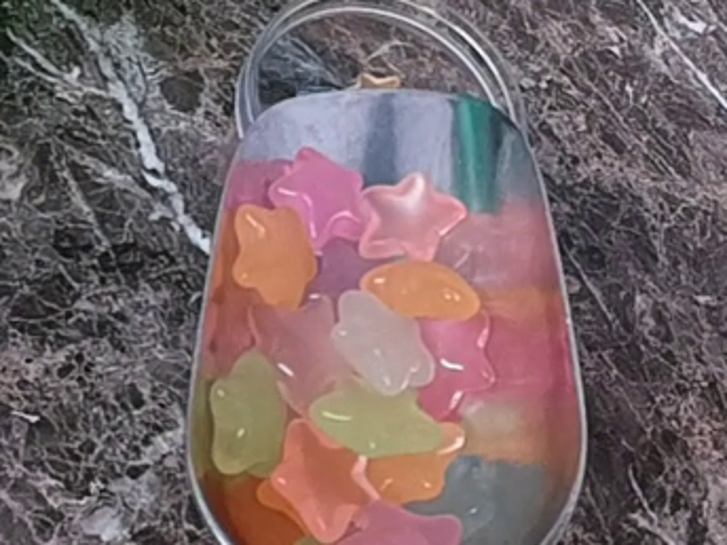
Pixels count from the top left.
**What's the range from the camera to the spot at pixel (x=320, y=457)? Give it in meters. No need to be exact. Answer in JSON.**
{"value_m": 0.10}

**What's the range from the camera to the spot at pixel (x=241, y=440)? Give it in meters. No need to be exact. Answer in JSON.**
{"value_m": 0.10}

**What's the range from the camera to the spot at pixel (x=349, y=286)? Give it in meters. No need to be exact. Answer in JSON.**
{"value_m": 0.12}

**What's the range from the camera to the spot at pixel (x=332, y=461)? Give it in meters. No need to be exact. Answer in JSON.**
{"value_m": 0.10}

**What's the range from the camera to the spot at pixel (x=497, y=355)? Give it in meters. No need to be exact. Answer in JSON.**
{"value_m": 0.11}

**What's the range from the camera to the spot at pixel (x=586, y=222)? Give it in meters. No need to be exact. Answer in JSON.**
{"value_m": 0.28}

